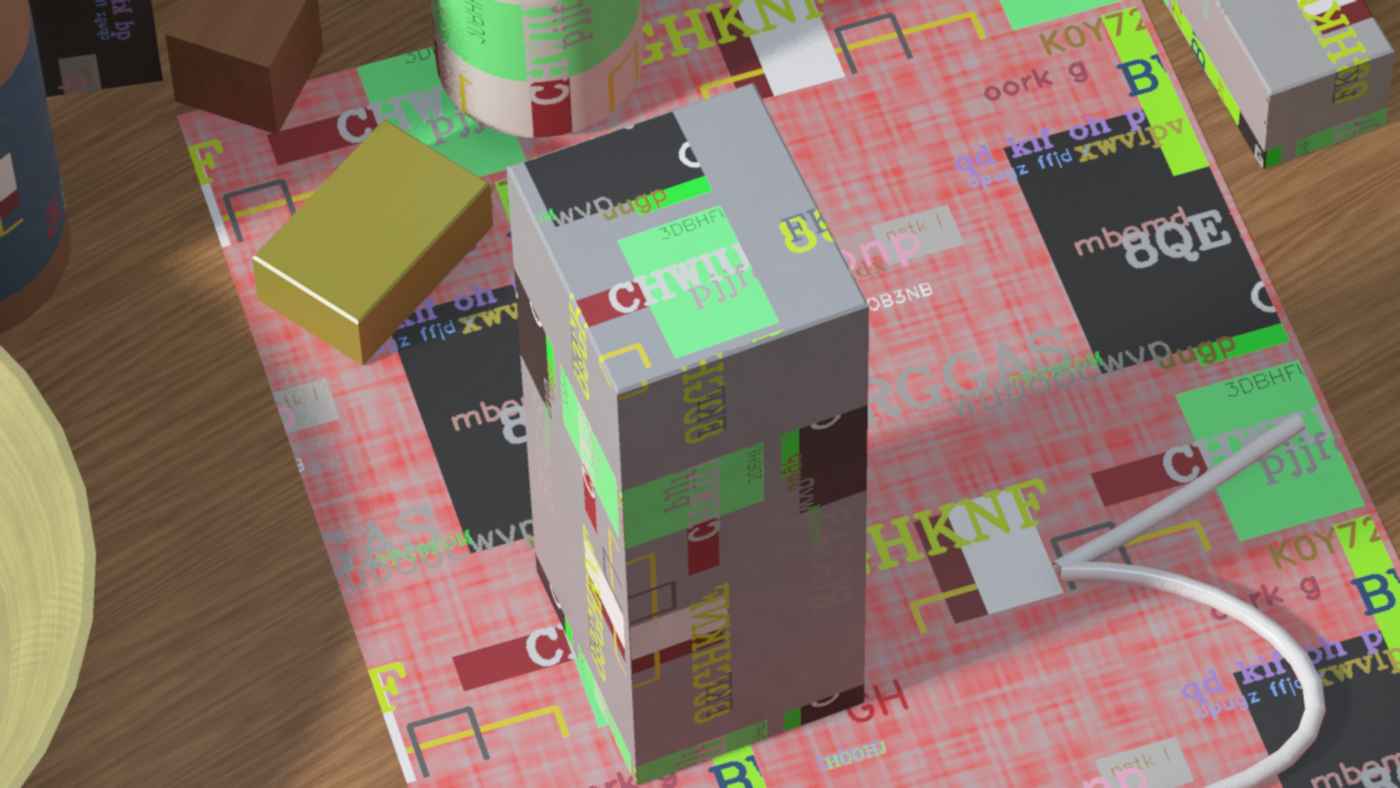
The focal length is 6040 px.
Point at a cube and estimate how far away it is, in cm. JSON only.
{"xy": [244, 57], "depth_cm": 171.9}
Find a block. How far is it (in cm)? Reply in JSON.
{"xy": [373, 242], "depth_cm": 169.6}
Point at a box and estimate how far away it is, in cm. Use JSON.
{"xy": [694, 429], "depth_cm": 149.0}
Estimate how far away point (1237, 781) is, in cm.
161.5
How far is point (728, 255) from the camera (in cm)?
148.4
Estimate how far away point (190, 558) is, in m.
1.666
